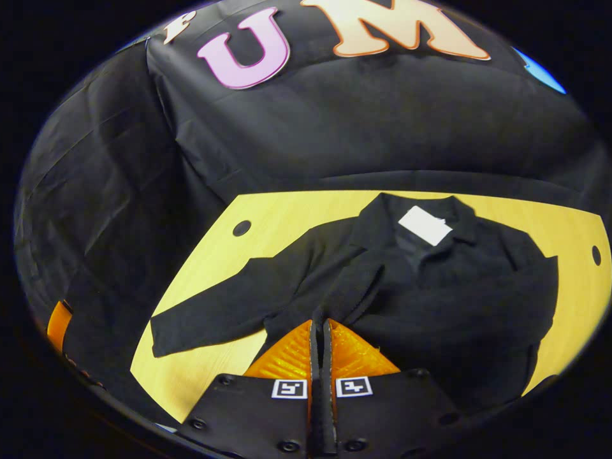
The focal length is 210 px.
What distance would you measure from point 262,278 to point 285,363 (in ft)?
0.901

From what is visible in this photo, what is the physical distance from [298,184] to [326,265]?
0.427 meters

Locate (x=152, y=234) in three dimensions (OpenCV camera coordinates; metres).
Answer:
(-0.720, 0.003, 0.795)

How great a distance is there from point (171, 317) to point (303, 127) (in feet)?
1.999

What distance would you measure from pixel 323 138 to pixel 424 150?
0.853ft

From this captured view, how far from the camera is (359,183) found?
0.569m

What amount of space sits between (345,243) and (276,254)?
13.0 cm

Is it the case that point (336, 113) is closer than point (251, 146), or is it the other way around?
point (336, 113)

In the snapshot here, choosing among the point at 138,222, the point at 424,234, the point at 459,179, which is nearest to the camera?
the point at 424,234

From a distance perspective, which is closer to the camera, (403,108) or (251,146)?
(403,108)

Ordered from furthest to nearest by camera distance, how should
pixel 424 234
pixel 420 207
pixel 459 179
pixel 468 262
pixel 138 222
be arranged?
pixel 138 222
pixel 459 179
pixel 420 207
pixel 424 234
pixel 468 262

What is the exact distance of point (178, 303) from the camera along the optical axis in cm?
38.4

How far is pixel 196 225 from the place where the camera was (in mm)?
962

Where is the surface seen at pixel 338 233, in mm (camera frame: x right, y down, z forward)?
(58, 7, 367)

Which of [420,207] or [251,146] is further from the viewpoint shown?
[251,146]

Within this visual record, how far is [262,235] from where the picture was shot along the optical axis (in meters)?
0.462

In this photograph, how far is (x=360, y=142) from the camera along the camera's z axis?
1.573 feet

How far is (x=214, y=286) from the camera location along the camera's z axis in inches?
14.75

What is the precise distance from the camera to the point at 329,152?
1.777ft

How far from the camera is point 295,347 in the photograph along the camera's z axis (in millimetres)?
99

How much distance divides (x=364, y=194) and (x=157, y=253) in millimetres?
968

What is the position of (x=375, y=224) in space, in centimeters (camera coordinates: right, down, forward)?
(11.7, -1.1, 34.5)

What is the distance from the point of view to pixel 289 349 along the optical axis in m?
0.095
